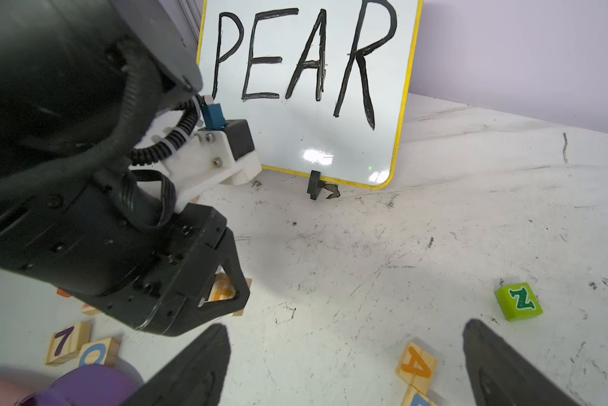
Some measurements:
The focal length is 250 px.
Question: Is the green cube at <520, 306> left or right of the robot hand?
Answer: right

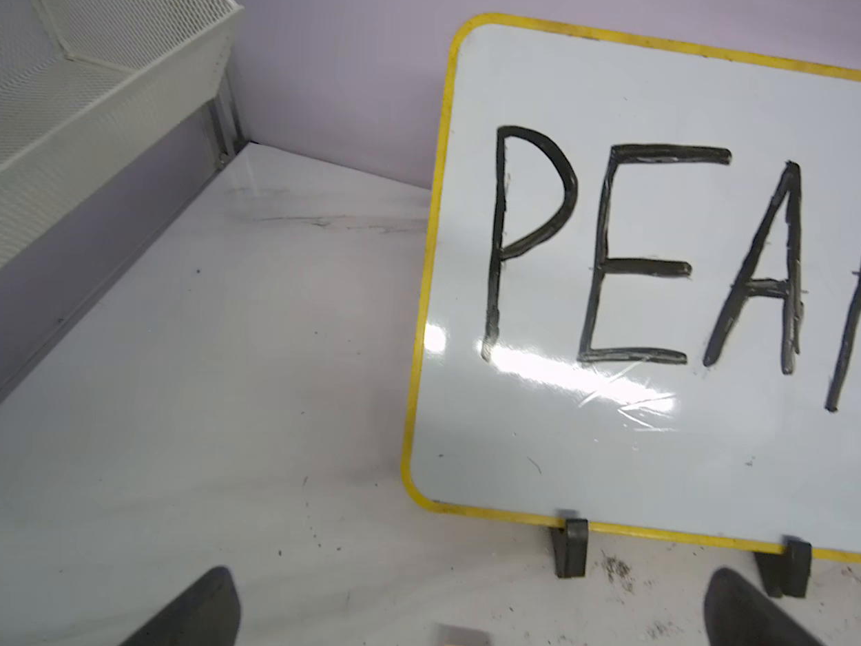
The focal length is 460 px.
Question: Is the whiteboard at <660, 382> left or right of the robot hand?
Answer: right

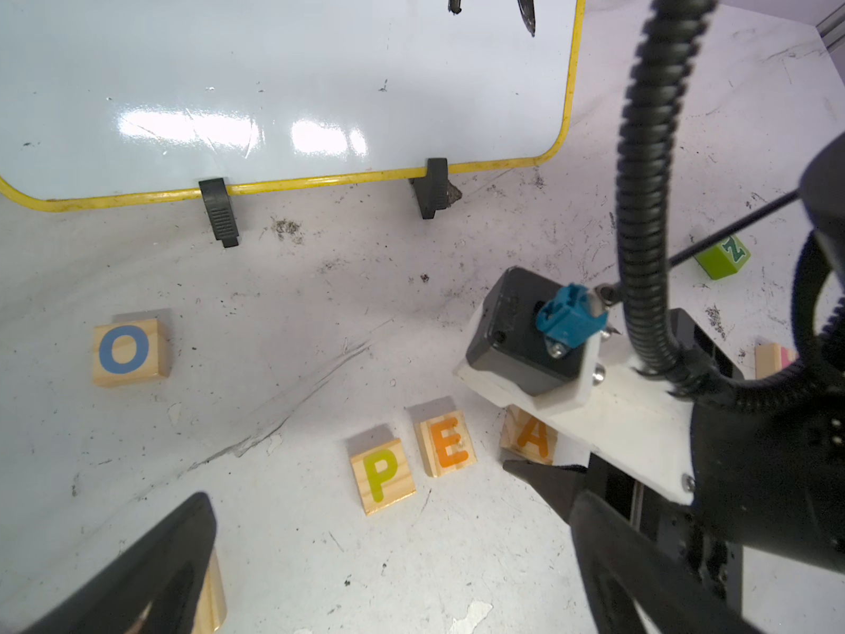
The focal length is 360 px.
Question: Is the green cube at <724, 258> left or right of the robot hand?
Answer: right

